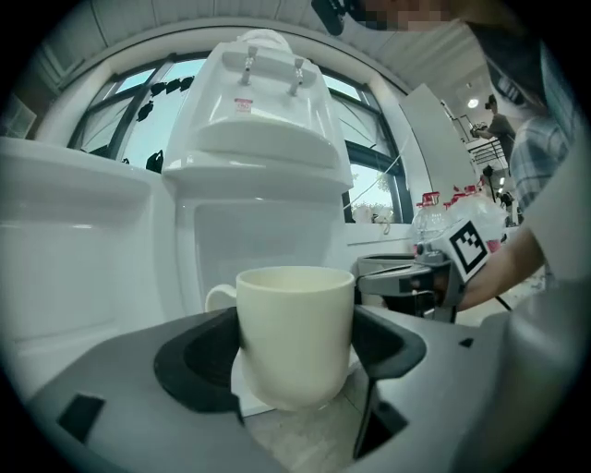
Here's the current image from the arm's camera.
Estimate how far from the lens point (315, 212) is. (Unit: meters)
0.248 meters.

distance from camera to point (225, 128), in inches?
5.0 inches.

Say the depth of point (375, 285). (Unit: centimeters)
17.8 centimeters.

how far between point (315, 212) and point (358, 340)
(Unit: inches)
8.3 inches.

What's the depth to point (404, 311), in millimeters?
168 millimeters.

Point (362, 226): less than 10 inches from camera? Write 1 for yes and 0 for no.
0

